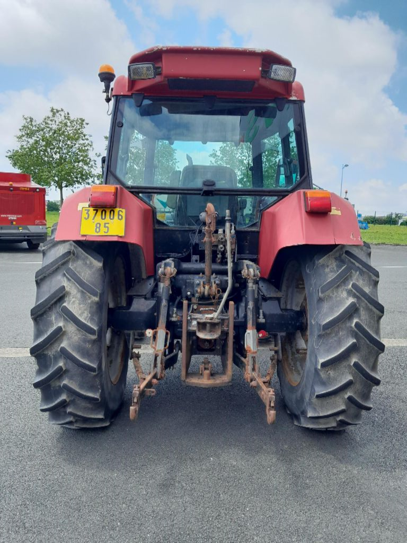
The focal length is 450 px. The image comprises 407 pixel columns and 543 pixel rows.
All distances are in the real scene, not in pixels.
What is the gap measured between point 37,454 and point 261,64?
2.94 metres

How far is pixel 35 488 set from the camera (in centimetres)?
239

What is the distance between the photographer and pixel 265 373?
4.36m

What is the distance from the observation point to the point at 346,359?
8.55ft

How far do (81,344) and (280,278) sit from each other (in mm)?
1592

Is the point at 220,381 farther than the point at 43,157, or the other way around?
the point at 43,157

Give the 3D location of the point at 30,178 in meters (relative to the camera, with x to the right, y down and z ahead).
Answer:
(-6.11, -3.27, 15.73)

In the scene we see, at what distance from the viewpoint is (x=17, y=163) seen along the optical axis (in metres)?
29.0

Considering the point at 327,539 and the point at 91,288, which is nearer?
the point at 327,539

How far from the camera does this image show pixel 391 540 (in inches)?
80.7

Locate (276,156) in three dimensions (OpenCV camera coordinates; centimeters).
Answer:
(58, -92, 355)

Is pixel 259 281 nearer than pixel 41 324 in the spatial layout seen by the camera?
No

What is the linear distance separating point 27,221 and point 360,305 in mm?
13948

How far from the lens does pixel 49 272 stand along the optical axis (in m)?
2.72

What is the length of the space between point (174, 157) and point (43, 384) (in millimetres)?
1904

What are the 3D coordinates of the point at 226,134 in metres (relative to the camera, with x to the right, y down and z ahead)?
(0.17, -1.05, 3.44)

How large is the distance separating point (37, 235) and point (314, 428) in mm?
13853

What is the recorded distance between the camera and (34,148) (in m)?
28.5

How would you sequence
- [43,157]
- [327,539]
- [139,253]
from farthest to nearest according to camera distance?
[43,157]
[139,253]
[327,539]

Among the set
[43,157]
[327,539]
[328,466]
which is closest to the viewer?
[327,539]

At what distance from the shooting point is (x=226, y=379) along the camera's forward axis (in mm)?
2848

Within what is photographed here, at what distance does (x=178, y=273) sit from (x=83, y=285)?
2.49 feet

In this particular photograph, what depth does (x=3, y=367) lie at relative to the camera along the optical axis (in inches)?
167
